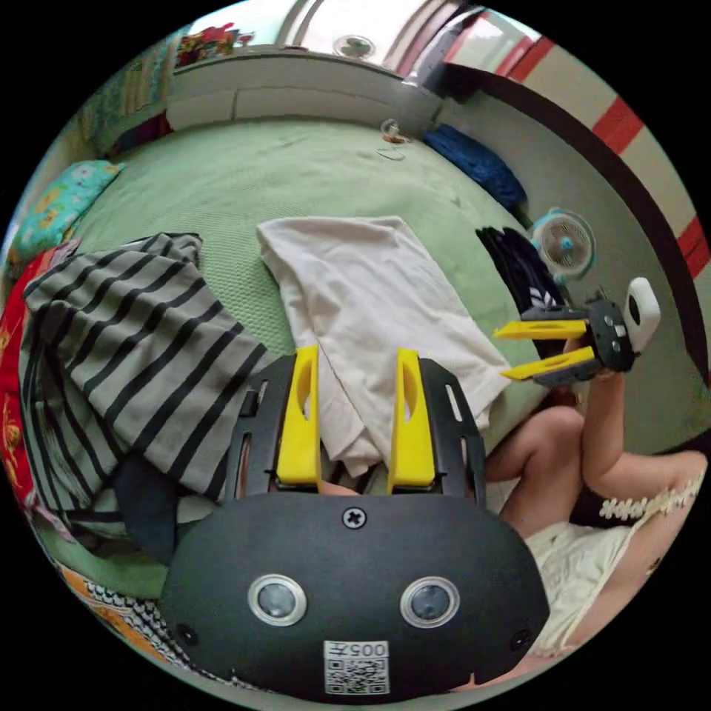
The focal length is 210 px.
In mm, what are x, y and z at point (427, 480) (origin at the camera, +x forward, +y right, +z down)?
(62, 24, 41)

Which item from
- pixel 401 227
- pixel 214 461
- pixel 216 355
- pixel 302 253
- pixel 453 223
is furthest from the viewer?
pixel 453 223

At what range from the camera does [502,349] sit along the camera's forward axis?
32.8 cm

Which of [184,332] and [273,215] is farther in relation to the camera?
[273,215]

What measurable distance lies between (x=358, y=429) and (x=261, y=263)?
0.24 meters

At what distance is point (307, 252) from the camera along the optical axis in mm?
251

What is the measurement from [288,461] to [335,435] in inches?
5.12

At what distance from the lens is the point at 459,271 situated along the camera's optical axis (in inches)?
14.07

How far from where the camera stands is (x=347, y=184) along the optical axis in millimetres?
366

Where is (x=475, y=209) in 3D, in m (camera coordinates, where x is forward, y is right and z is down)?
(0.537, 0.405, -0.519)

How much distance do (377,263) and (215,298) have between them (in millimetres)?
223

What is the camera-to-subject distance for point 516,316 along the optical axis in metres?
0.38

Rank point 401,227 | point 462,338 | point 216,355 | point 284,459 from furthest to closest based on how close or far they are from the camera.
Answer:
1. point 401,227
2. point 462,338
3. point 216,355
4. point 284,459

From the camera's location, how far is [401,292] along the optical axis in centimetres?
28.4

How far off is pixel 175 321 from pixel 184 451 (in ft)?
0.38

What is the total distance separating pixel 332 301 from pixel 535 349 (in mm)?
448

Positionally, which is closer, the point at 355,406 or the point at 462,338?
the point at 355,406

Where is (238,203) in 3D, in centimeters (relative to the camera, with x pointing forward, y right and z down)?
(26.3, -20.9, -27.3)

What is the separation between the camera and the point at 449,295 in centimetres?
31.2

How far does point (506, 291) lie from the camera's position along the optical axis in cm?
39.2

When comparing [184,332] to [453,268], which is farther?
[453,268]

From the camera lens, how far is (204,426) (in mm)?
144

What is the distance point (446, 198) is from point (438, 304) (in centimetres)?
47.9
